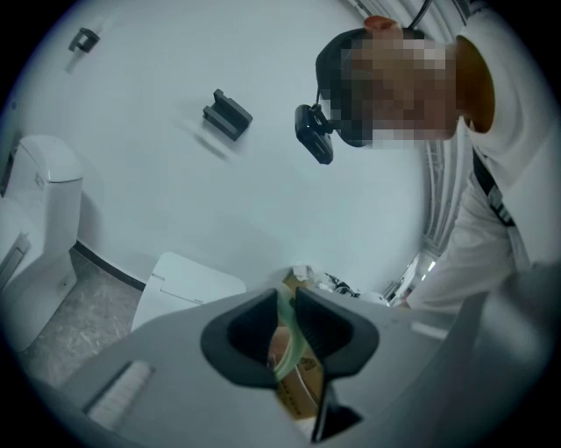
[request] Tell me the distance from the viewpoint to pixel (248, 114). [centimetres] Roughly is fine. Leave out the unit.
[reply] 38
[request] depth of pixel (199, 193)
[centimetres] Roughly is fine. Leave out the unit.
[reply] 50
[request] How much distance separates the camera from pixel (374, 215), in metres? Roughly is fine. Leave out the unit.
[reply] 1.05
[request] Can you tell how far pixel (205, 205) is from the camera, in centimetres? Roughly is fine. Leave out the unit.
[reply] 53
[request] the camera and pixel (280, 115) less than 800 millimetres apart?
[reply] yes
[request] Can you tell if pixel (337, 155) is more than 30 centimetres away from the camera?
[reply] yes
